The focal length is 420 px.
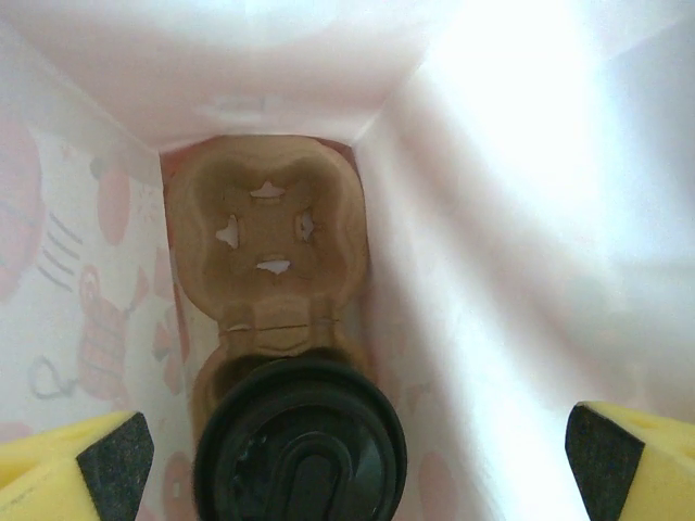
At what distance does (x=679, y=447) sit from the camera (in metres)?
0.068

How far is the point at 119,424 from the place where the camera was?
0.273ft

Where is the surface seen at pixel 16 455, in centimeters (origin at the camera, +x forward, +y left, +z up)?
(7.2, 5.7, -3.3)

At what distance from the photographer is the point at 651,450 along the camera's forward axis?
0.225 feet

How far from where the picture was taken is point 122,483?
0.084 metres

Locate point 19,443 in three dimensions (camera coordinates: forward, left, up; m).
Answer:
(0.076, 0.060, -0.033)

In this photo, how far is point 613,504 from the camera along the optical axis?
0.079 meters

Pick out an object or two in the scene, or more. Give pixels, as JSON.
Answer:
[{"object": "takeout coffee", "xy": [301, 440]}, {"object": "brown cardboard carrier", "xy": [266, 228]}]

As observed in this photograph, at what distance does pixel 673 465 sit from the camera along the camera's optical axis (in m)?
0.064

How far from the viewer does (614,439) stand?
7.8 cm

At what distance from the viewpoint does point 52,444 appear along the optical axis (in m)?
0.075
